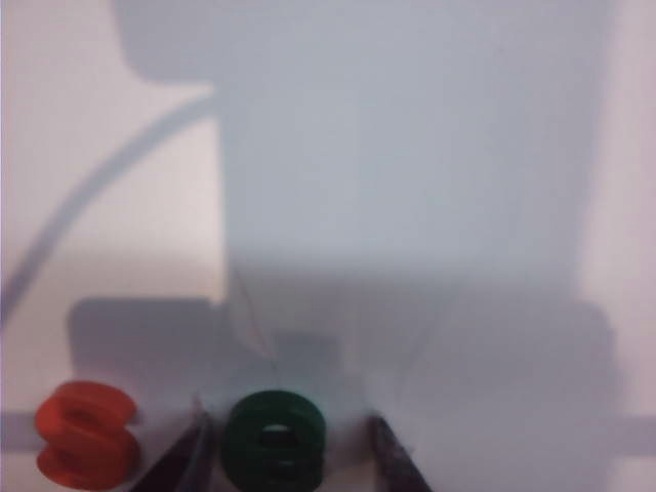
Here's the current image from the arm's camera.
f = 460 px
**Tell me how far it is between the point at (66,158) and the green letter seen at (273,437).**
roughly 0.069 metres

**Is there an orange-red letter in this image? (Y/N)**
Y

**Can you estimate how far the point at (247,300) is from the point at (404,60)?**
0.055 metres

